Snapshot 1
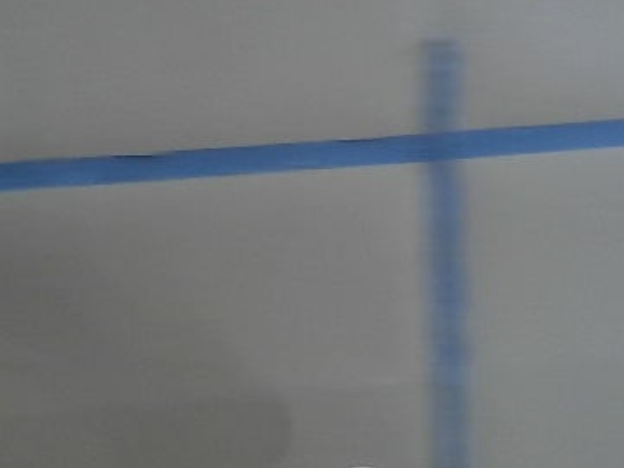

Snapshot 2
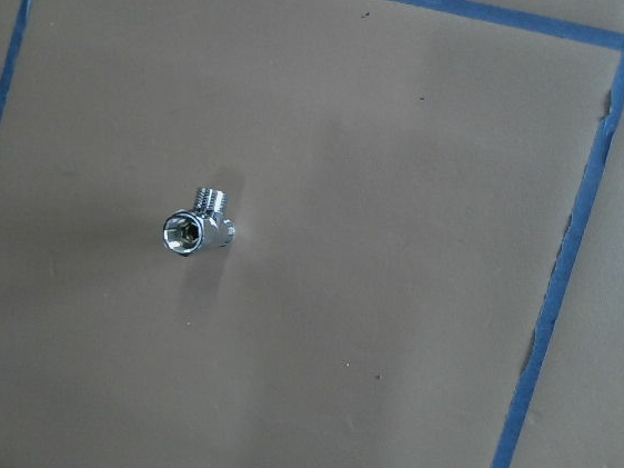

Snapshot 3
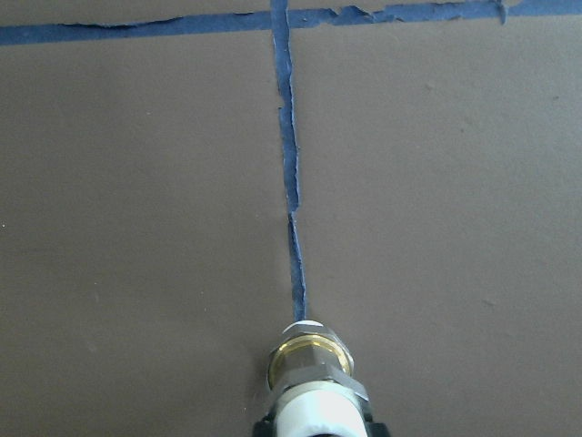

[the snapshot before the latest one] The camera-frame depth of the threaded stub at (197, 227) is 12 inches.
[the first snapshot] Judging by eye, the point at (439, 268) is 11 inches from the camera.
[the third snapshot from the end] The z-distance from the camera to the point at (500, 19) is 11 inches.
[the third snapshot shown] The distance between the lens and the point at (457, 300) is 9 inches.
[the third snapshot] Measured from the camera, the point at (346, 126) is 9 inches away.
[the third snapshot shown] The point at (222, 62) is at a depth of 9 inches.
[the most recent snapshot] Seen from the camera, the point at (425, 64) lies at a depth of 9 inches.
